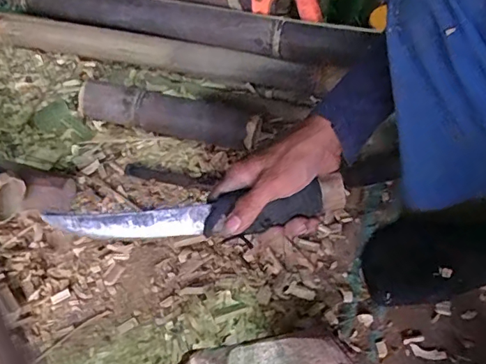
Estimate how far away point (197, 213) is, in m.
0.47
